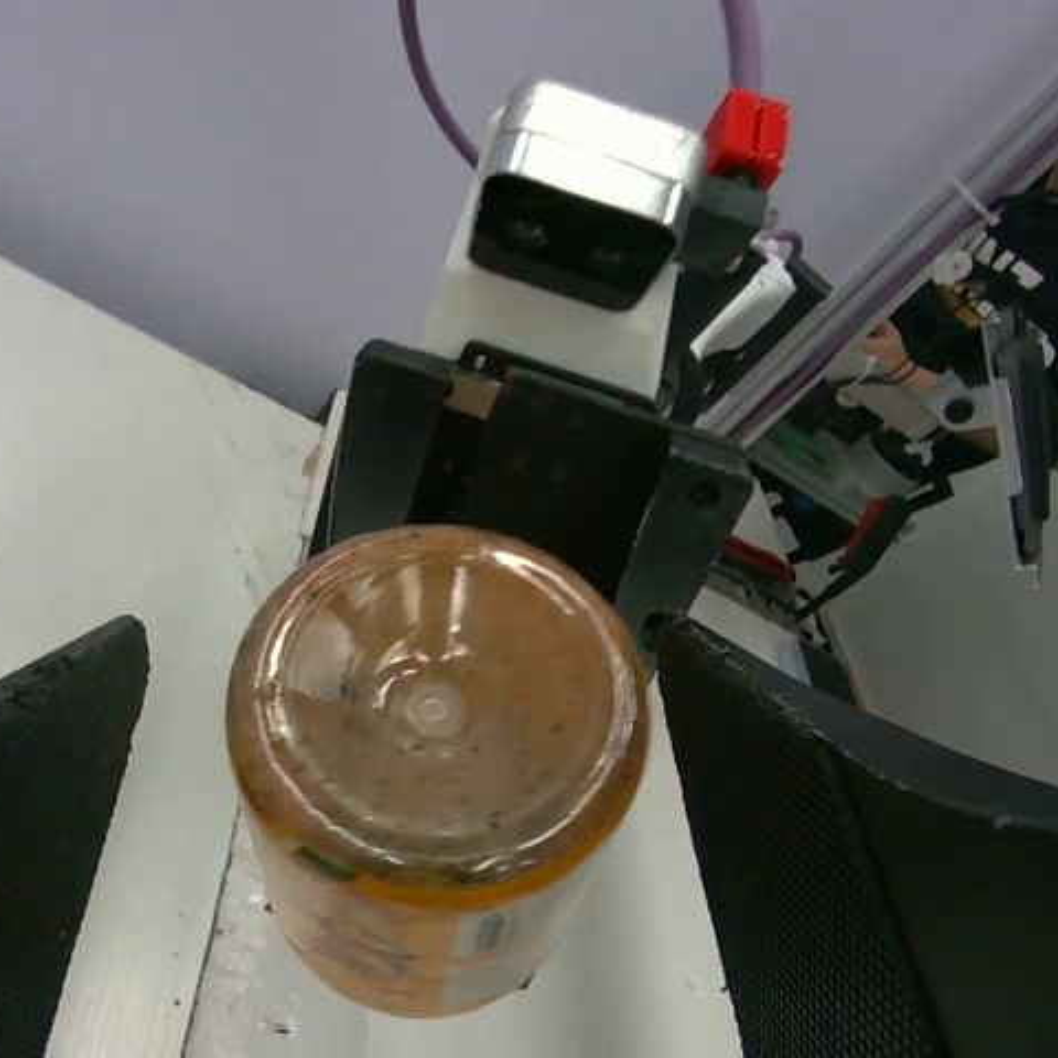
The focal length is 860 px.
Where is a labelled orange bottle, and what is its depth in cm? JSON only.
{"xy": [437, 717], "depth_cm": 12.0}
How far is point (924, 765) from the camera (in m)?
0.083
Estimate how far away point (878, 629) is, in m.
2.901
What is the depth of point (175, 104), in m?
0.618
